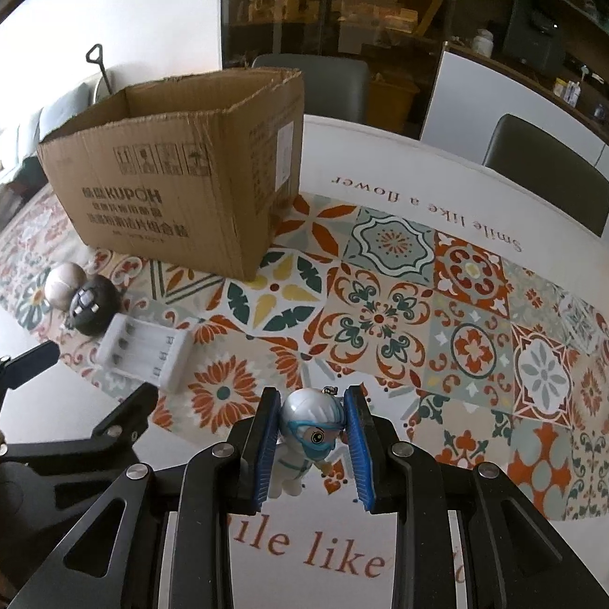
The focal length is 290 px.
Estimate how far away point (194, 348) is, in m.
0.209
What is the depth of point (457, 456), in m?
0.175
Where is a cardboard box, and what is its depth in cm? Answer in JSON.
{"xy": [181, 170], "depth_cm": 15.1}
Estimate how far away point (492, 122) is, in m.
0.626
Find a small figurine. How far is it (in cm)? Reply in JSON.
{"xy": [311, 417], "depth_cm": 9.7}
